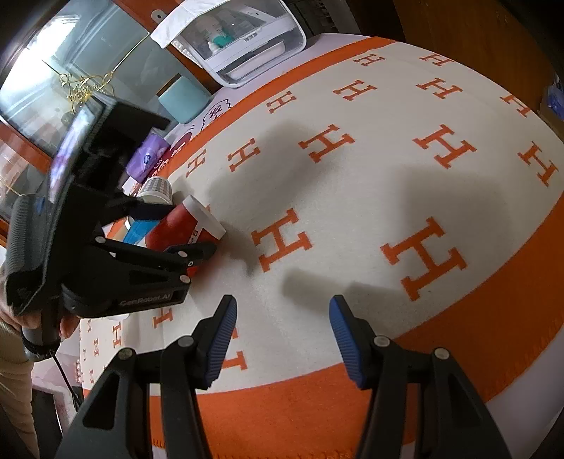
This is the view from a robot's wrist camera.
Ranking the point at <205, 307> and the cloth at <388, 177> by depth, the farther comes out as the point at <205, 307>.
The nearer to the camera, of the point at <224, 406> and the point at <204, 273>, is the point at <224, 406>.
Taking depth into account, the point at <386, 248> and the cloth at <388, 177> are 6.0 centimeters apart.
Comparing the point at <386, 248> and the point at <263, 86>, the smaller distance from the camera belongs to the point at <386, 248>.
